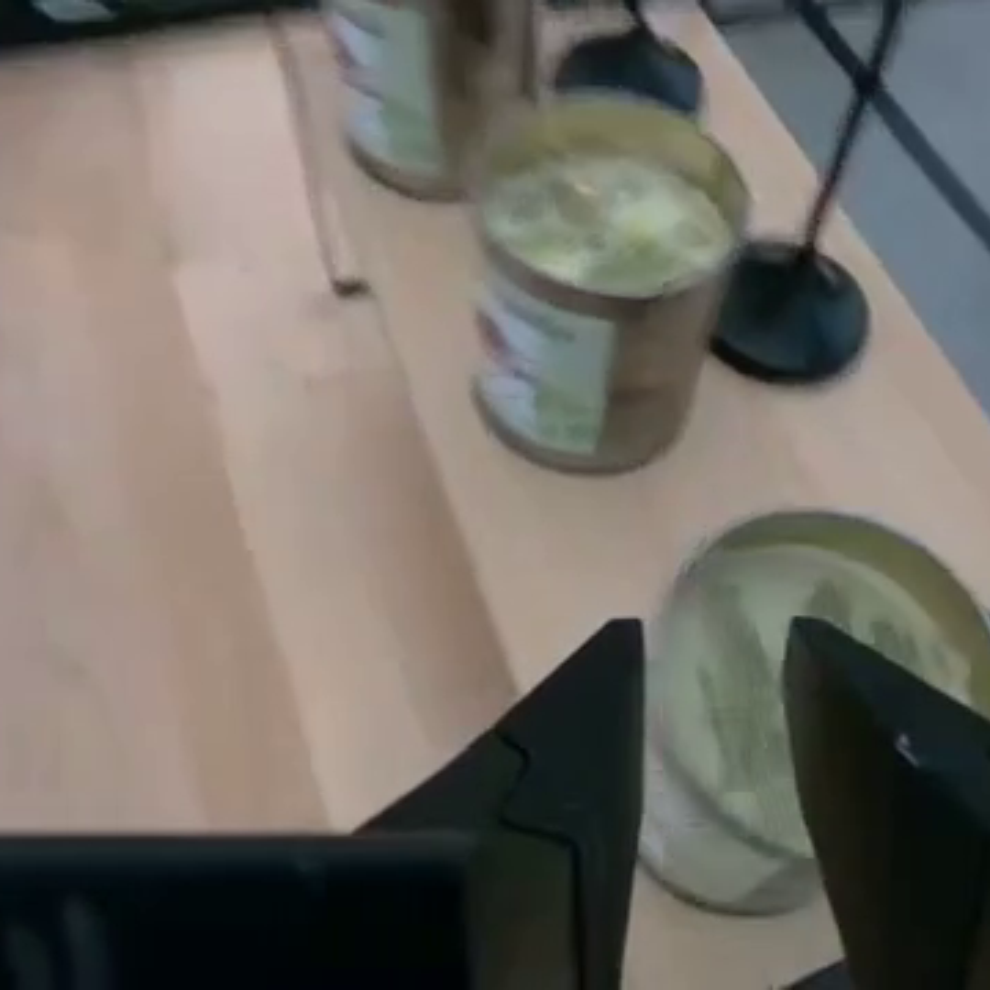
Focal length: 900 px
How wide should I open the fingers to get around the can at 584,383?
~6.5 centimeters
